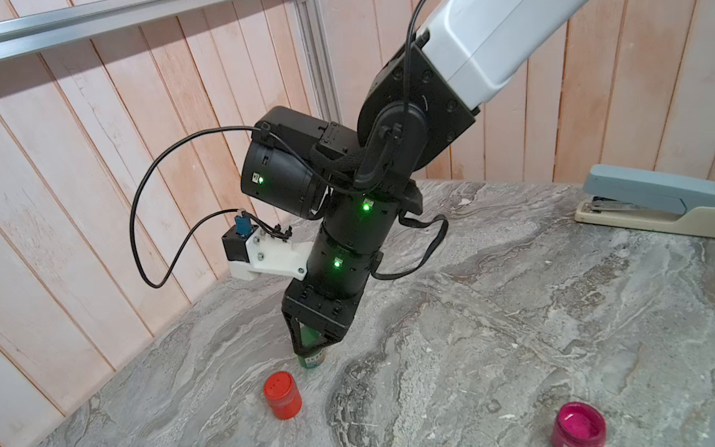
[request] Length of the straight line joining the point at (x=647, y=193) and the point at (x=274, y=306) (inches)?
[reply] 18.9 inches
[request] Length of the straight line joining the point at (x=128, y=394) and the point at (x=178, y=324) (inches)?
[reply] 4.5 inches
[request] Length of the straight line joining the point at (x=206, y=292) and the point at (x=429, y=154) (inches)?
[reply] 19.4 inches
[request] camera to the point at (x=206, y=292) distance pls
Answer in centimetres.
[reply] 59.9 centimetres
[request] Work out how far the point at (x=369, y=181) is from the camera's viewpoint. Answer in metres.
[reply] 0.248 metres
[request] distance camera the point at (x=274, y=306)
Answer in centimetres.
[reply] 50.2 centimetres
